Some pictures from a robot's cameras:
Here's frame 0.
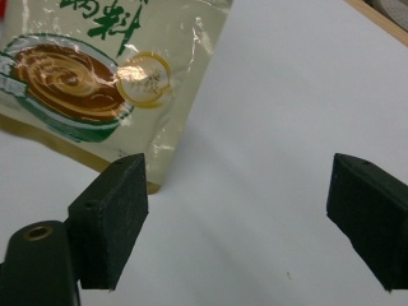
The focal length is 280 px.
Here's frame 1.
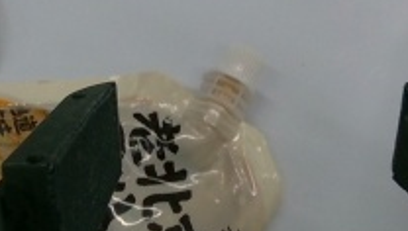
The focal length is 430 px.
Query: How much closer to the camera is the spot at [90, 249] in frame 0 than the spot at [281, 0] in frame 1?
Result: 156 mm.
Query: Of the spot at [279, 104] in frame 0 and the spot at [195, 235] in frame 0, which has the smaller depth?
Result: The spot at [195, 235] in frame 0.
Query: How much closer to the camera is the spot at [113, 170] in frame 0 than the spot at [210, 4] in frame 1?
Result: 127 mm.
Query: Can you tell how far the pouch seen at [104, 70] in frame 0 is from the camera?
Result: 164 mm.
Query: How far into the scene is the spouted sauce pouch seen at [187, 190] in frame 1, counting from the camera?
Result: 159 mm.
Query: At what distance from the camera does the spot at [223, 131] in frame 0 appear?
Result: 201 mm.
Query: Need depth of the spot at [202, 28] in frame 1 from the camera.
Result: 201 mm.
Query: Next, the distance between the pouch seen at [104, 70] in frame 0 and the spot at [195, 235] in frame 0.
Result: 109 mm.
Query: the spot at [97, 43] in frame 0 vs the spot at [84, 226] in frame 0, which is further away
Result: The spot at [97, 43] in frame 0.
